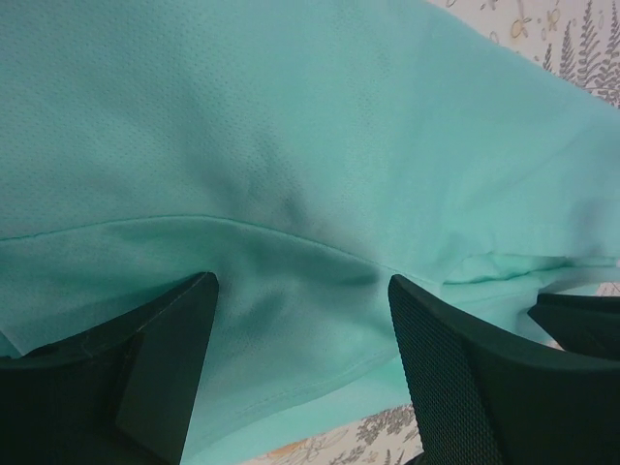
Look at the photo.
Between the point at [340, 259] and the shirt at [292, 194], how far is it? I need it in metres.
approximately 0.042 m

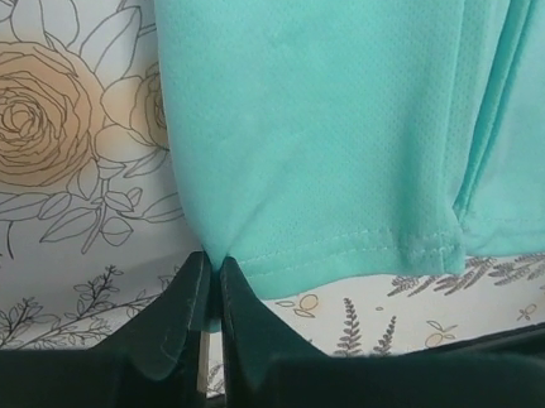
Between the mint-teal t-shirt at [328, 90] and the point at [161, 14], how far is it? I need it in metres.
approximately 0.055 m

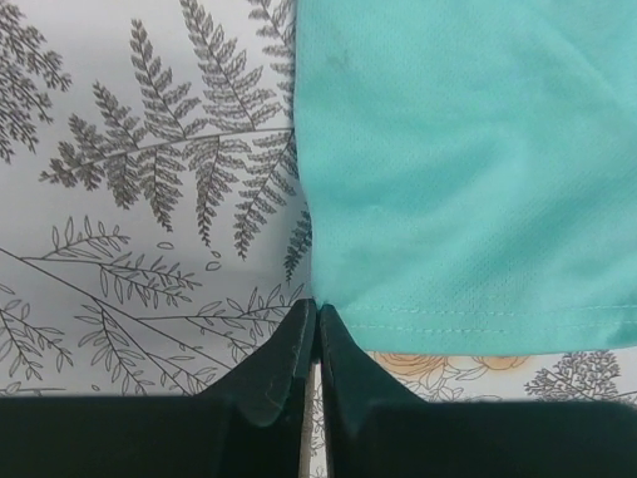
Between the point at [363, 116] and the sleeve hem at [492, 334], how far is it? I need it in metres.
approximately 0.097 m

